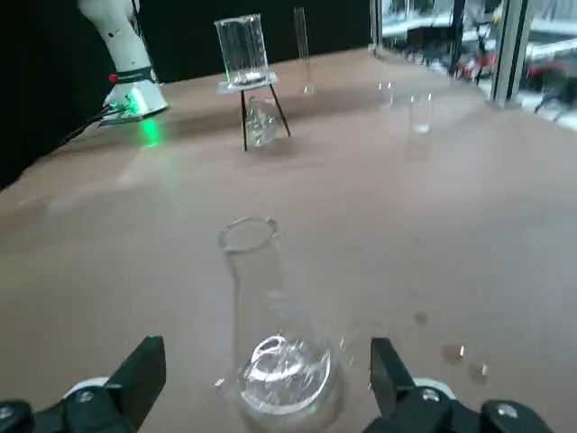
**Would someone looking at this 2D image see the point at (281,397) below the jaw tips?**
Yes.

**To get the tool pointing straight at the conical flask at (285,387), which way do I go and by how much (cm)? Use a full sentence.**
For the TCP to aim directly at the conical flask at (285,387), the required in-plane correction is 0 cm right and 9 cm down.

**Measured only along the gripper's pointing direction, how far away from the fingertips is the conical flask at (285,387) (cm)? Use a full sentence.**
Moving straight along its axis, the tool tip reaches the level of the conical flask at (285,387) after 11 cm.

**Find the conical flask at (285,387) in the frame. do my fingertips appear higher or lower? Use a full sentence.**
The fingertips are higher in the frame.

